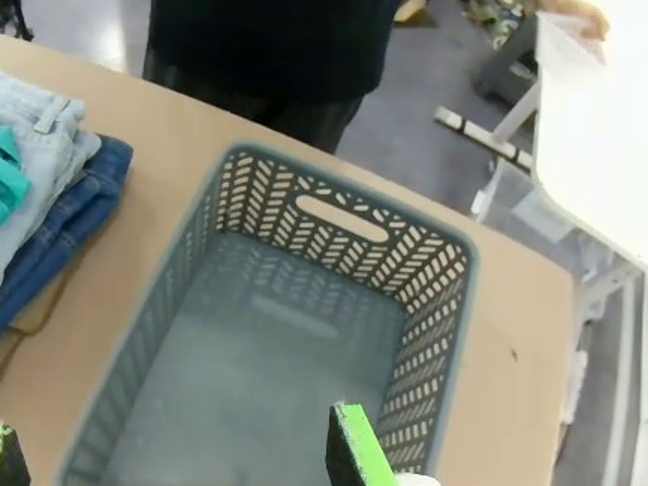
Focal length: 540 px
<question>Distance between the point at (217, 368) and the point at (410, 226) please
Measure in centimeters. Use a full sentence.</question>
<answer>The direct distance between the point at (217, 368) and the point at (410, 226) works out to 20.0 centimeters.</answer>
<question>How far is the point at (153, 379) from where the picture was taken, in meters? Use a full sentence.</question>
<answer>In camera coordinates, the point at (153, 379) has a depth of 0.423 meters.</answer>
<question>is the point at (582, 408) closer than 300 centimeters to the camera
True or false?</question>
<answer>true</answer>
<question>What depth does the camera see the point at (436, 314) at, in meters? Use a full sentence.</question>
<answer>From where the picture was taken, the point at (436, 314) is about 0.444 meters away.</answer>
